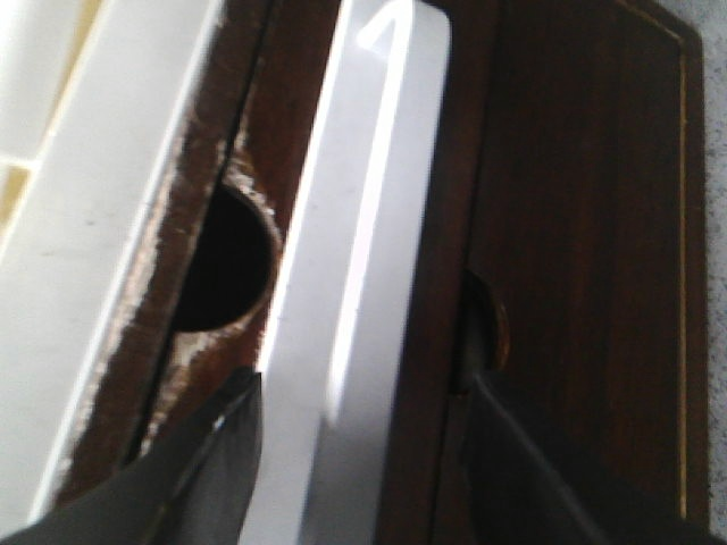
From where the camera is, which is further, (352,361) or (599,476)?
(352,361)

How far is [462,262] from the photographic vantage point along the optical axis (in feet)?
0.582

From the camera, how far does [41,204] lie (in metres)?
0.136

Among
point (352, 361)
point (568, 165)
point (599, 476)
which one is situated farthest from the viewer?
point (568, 165)

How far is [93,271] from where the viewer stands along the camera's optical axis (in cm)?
13.7

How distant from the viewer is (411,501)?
0.511ft

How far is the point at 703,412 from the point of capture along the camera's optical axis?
0.689 feet

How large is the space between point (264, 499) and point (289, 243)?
0.060m

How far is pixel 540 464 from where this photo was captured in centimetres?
7.9

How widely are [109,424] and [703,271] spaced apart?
8.58 inches

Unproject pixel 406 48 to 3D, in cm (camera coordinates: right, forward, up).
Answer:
(1.1, 15.2, 5.4)

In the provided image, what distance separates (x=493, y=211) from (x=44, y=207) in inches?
5.18

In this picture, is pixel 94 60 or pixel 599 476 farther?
pixel 94 60

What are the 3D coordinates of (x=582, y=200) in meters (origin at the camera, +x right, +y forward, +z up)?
(0.080, 0.207, 0.018)

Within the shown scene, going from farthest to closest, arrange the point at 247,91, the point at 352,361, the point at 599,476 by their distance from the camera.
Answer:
the point at 247,91, the point at 352,361, the point at 599,476

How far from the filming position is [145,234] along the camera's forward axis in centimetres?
14.1

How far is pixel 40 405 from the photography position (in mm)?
127

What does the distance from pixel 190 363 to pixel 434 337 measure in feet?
0.231

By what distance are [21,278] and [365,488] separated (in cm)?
9.2

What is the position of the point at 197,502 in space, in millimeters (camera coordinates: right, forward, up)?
(-22, 73, -33)

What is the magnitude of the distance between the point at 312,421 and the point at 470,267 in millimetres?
76

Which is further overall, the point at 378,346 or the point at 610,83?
the point at 610,83

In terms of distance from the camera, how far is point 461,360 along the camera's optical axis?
0.173 m
